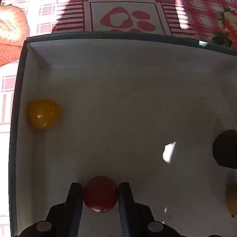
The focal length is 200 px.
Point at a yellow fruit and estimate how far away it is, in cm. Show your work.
Position in the image: (44, 114)
Endpoints: (44, 99), (44, 130)
Size in the image = 130 - 99 = 31 px
Physical size: about 2.0 cm
Depth = focal length * physical size / size in the image = 200 * 2.0 / 31 = 12.9 cm
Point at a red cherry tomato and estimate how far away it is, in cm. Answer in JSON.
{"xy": [100, 194], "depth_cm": 11.0}
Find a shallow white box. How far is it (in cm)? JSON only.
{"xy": [151, 46], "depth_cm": 12.1}
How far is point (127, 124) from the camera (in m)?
0.14
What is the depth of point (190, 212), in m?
0.13
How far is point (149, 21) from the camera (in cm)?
15.7
